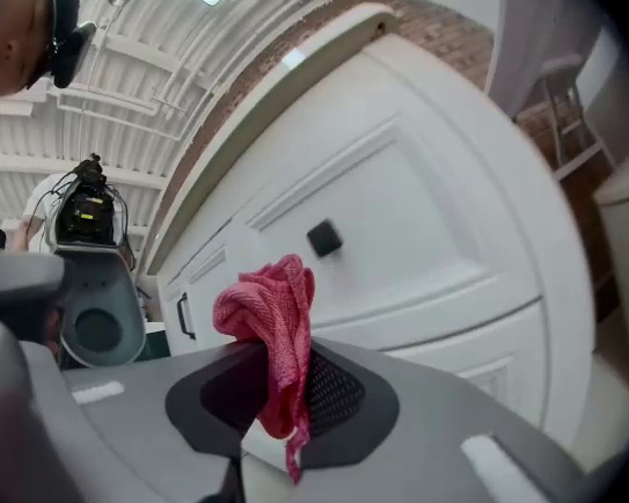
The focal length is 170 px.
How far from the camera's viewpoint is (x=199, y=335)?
34.0 cm

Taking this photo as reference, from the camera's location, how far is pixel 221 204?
28.8 centimetres

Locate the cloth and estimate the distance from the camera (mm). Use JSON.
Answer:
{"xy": [272, 320], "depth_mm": 81}

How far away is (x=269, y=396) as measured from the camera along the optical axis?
82 mm

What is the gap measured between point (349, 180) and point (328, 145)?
5.0 centimetres

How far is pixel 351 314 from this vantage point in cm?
16.3

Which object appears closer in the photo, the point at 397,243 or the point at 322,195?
the point at 397,243

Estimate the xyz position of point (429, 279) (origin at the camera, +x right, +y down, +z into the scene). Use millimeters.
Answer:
(92, 22, 129)

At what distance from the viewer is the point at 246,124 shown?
216mm

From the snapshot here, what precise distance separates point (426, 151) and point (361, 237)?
0.308 ft

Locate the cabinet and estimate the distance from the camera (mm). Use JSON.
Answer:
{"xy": [419, 239], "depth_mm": 133}

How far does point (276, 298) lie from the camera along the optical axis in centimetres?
8.3

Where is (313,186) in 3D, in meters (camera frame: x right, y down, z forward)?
(0.000, -0.071, 0.185)

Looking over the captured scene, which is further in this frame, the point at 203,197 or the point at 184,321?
the point at 184,321

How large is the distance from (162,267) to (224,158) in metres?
0.546

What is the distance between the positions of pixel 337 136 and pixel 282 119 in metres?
0.105

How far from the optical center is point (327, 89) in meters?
0.174

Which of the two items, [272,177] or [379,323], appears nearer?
[379,323]

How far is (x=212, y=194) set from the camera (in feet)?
1.021
